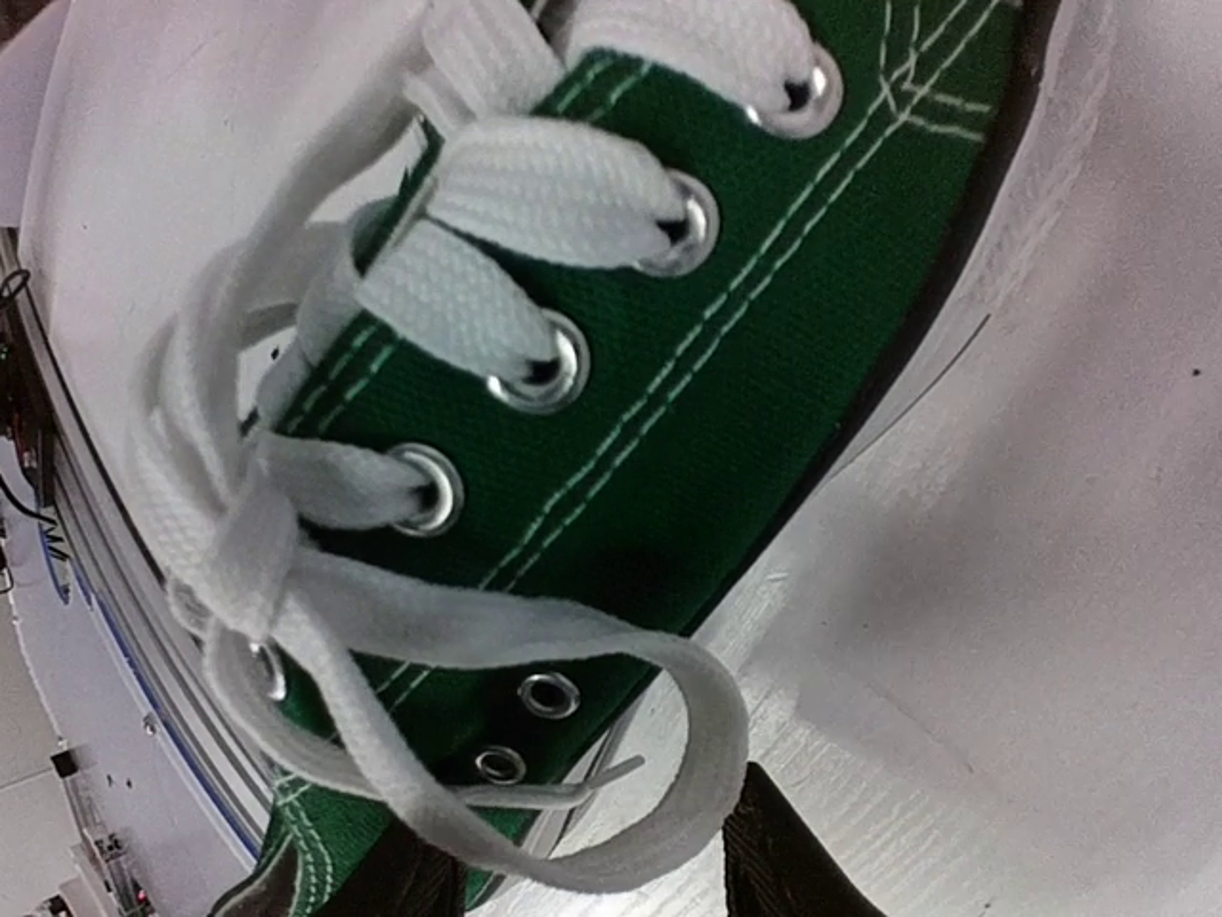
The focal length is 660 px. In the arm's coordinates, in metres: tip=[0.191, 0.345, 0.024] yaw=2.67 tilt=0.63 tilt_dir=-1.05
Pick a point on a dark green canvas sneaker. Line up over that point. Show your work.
Dark green canvas sneaker: at (690, 239)
Going straight down, the gripper lands at: (682, 717)
Error right in the picture ≈ 0.021 m
Error up in the picture ≈ 0.075 m
Picture right, in the arm's axes = (cos(yaw), sin(yaw)) = (cos(2.67), sin(2.67)) = (-0.891, 0.454)
Picture up, in the arm's axes = (-sin(yaw), cos(yaw)) = (-0.454, -0.891)
Move = error right × picture right + error up × picture up = 0.021 × (-0.891, 0.454) + 0.075 × (-0.454, -0.891) = (-0.053, -0.057) m
Goal = tip + move = (0.191, 0.345) + (-0.053, -0.057) = (0.138, 0.288) m
Length of the move = √((-0.053)² + (-0.057)²) = 0.078 m
Lined up before the move (within 0.02 m)? 0.078 ≥ 0.02, so no
